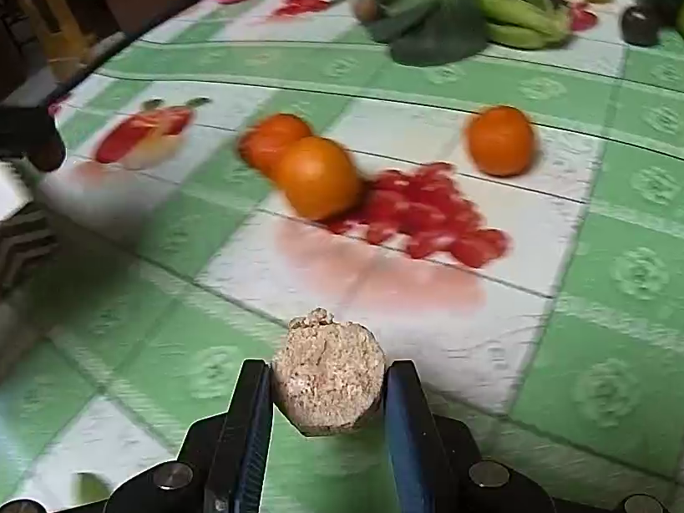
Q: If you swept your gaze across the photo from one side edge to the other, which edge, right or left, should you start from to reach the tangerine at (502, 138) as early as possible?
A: Right
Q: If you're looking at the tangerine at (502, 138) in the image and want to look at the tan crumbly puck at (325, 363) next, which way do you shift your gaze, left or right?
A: Left
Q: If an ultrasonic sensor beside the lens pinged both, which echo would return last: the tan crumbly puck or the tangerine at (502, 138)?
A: The tangerine
